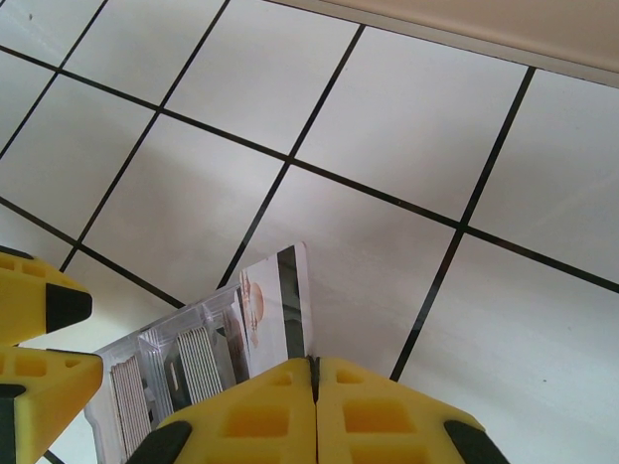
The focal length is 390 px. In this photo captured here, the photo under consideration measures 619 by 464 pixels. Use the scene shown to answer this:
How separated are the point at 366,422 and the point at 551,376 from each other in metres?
0.139

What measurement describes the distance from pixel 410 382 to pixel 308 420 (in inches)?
5.15

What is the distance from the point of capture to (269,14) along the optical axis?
0.852 feet

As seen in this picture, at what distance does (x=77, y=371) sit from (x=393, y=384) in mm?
128

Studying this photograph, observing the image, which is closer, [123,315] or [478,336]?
[478,336]

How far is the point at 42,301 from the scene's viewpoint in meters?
0.186

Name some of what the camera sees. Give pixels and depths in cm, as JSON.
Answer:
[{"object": "tray", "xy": [174, 377], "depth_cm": 14.3}]

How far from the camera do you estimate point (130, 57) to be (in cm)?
27.5

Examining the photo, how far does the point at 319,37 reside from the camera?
0.805ft

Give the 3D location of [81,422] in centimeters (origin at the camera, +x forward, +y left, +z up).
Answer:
(20.6, 12.2, -10.2)

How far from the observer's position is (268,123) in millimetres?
235

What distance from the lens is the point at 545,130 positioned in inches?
7.83

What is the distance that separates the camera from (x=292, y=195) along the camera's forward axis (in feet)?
0.718

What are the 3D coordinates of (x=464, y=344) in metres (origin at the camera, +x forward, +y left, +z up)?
(0.179, -0.071, -0.051)

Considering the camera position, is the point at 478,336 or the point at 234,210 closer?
the point at 478,336

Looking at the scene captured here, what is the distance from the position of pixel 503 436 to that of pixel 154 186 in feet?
0.737

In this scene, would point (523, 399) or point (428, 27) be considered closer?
point (523, 399)

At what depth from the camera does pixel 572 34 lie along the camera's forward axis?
0.197 metres
